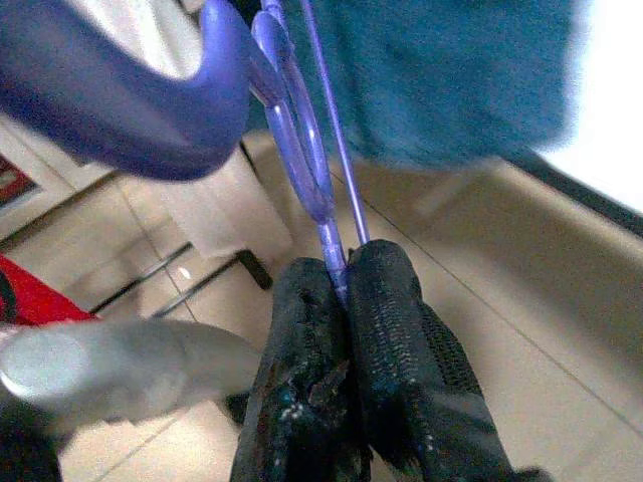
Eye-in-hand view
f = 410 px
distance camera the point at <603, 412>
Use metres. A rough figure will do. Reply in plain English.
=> In this image, the depth of the point at <603, 412> is roughly 0.69 metres.
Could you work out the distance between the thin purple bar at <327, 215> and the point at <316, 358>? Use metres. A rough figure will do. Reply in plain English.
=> The 3D distance between the thin purple bar at <327, 215> and the point at <316, 358> comes to 0.04 metres.
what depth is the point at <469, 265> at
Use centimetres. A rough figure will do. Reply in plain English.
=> The depth of the point at <469, 265> is 86 centimetres.
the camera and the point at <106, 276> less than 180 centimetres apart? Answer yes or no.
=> yes
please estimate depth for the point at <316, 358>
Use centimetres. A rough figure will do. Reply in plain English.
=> The point at <316, 358> lies at roughly 6 centimetres from the camera.
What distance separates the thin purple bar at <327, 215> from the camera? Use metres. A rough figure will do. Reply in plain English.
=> In this image, the depth of the thin purple bar at <327, 215> is roughly 0.09 metres.
